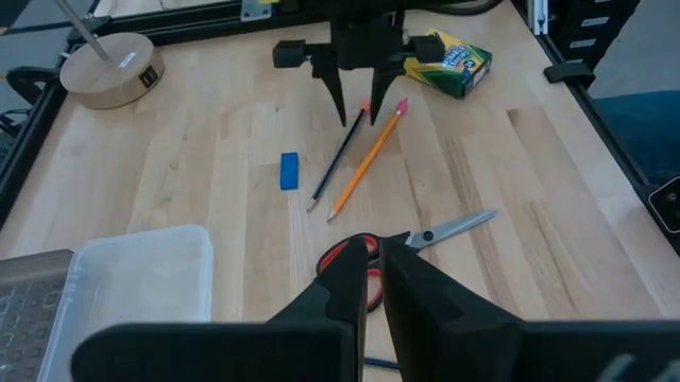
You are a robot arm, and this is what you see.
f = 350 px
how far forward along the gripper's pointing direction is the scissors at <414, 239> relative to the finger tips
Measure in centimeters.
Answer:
Around 21.6 centimeters to go.
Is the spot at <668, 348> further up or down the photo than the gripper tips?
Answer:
In the photo, the spot at <668, 348> appears further down.
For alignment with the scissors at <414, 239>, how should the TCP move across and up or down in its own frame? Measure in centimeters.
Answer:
Move 6.2 centimeters right and 10.6 centimeters down.
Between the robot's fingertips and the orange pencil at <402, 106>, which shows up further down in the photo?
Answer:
In the photo, the robot's fingertips appear further down.
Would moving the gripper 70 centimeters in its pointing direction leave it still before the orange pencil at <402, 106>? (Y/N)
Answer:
N
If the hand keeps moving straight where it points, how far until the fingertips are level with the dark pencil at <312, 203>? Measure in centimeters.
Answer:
Approx. 26.2 centimeters.
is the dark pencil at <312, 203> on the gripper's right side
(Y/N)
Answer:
N
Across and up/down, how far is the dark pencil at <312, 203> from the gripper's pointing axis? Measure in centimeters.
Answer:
You'd move 4.4 centimeters left and 8.5 centimeters down.
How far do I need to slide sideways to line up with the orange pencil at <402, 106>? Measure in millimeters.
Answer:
From here, 66 millimeters right.
